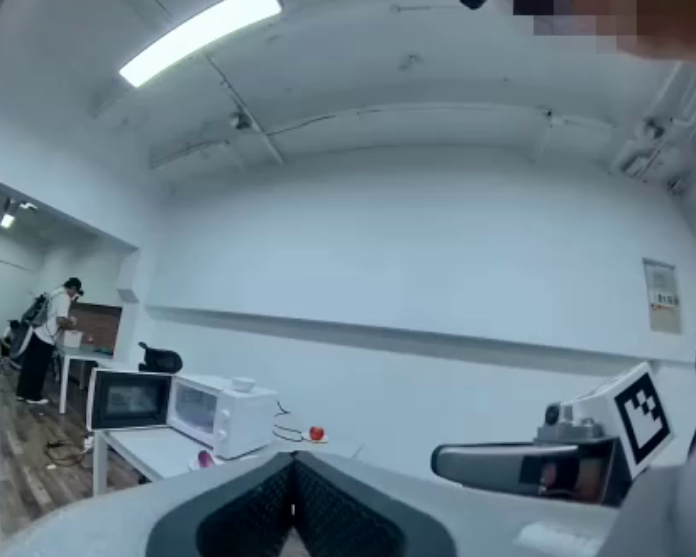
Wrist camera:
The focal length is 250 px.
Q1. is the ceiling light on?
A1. Yes, the long ceiling light is on.

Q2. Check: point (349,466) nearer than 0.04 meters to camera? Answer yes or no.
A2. No

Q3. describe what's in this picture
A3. A wide-angle view over dark gripper fingers shows a white-walled room with a white table holding an open microwave and a few small items, and a person standing at another table in the background.

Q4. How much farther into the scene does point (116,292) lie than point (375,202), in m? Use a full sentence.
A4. With point (375,202) set to zero depth, point (116,292) sits at 0.51 meters.

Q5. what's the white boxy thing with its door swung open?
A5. It's a microwave.

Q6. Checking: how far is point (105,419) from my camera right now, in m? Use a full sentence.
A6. The range from the camera to point (105,419) is 0.60 meters.

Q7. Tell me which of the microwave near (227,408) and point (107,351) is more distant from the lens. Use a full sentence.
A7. Between the microwave near (227,408) and point (107,351), the object deeper in the scene is point (107,351).

